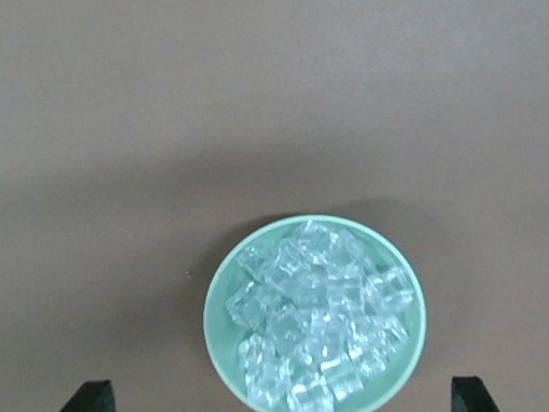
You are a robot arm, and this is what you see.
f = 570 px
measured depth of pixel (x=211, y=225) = 389 millimetres
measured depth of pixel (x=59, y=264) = 401 millimetres
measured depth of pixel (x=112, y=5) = 365 millimetres
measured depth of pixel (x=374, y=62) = 360 millimetres
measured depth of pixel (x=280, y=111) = 370 millimetres
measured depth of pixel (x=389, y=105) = 365 millimetres
